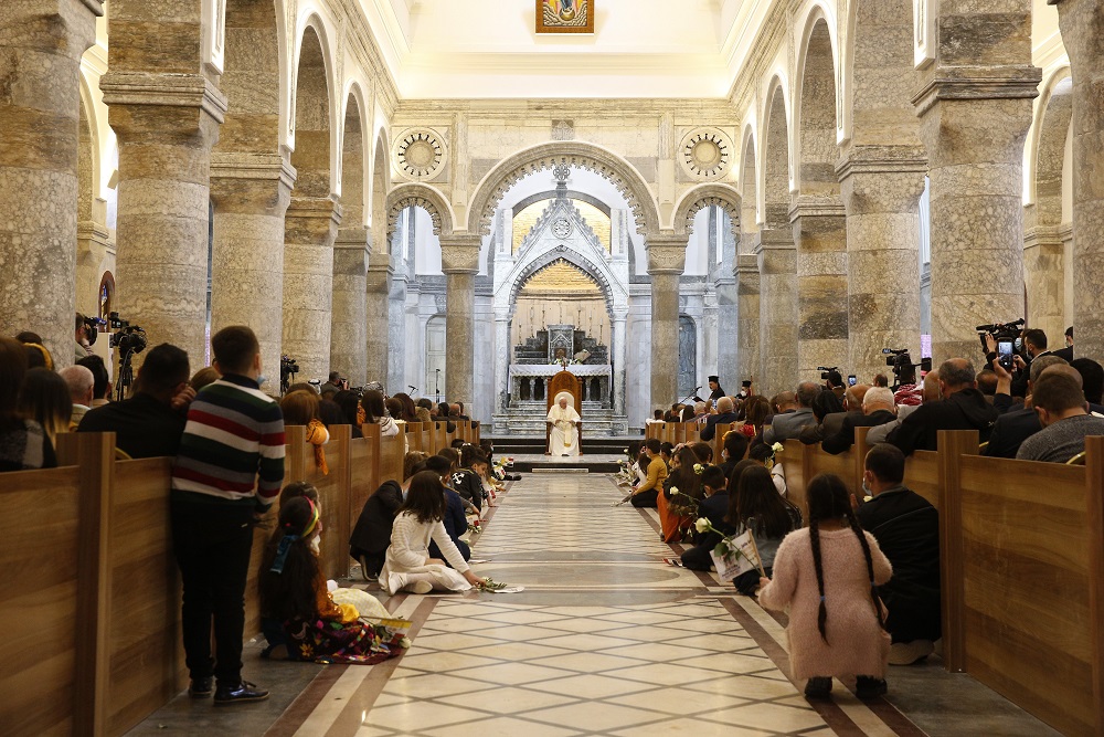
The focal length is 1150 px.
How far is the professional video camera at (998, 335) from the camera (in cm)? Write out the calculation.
Opposite edges: (976, 331), (1024, 320)
True size ~ 32.5 cm
Size in the image = sqrt((1024 - 976)**2 + (331 - 320)**2) = 49 px
Distance = focal length * true size / size in the image = 1150 * 32.5 / 49 = 762.8 cm
